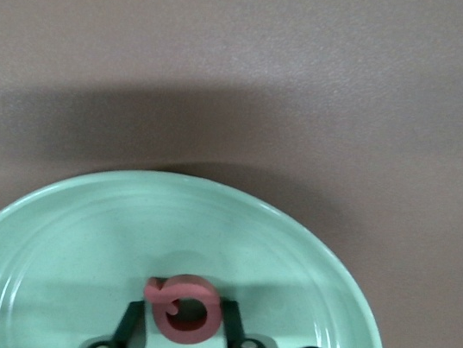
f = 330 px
(1) Give me the depth of the pink-red letter.
Solution: 15.1cm from the camera.
(2) Measure the width of the pink-red letter from the image.
Solution: Looks like 3.1cm.
(3) How far away does the mint plate sit from the point where this was shot?
Solution: Estimated at 15.1cm.
